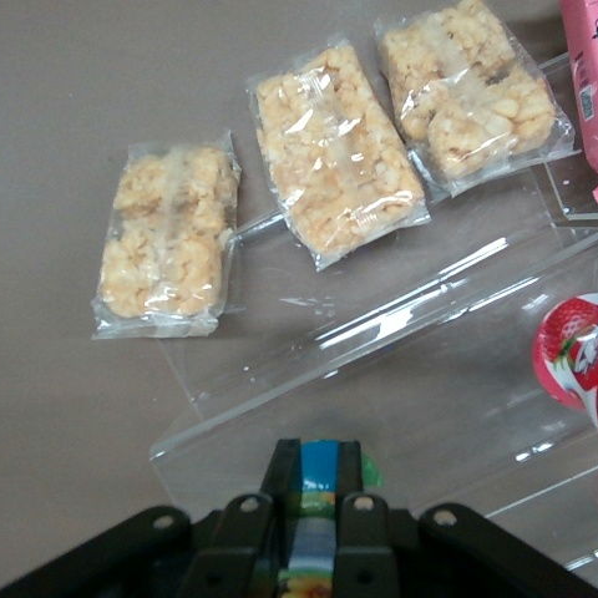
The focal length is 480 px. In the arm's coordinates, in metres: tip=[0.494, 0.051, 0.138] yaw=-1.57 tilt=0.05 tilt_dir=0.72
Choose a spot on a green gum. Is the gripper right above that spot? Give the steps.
Green gum: at (319, 501)
Spot straight below the gripper: (323, 464)
Offset right in the picture ~ 0.001 m
Offset up in the picture ~ 0.000 m
Picture right, in the arm's axes = (cos(yaw), sin(yaw)) = (cos(-1.57), sin(-1.57)) = (0.001, -1.000)
Picture up, in the arm's axes = (-sin(yaw), cos(yaw)) = (1.000, 0.001)
Move = offset right * picture right + offset up * picture up = 0.001 * (0.001, -1.000) + 0.000 * (1.000, 0.001) = (0.000, -0.001) m
Target = tip + move = (0.494, 0.051) + (0.000, -0.001) = (0.494, 0.050) m
Length of the move = sqrt(0.000**2 + (-0.001)**2) = 0.001 m
Lined up (within 0.02 m)? 0.001 < 0.02, so yes
